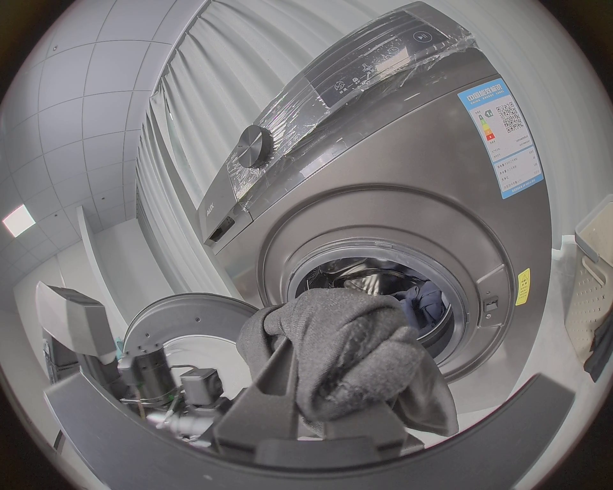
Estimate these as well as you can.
how far point 293,179 from point 450,201
Report lengths in cm. Round it. -> 18
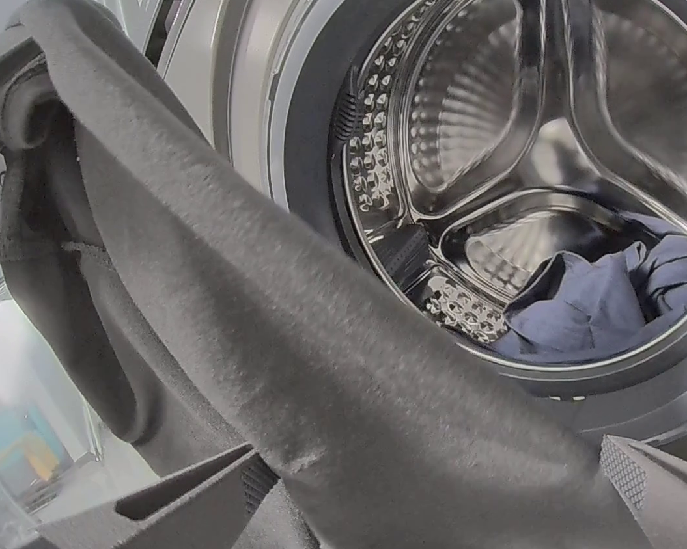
how far point 525,157 from point 387,197
Report lengths in cm. Round it. -> 22
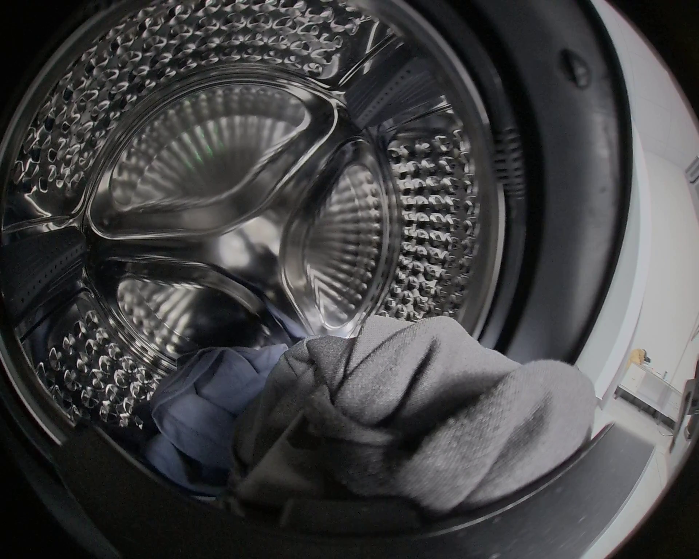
how far point 233,159 from point 386,243
Report lengths in cm. Round it. -> 28
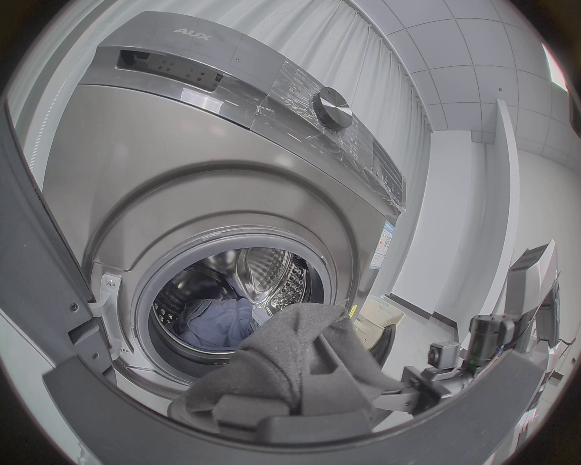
how far point 317,146 from point 356,96
Report lengths in cm. Round it. -> 116
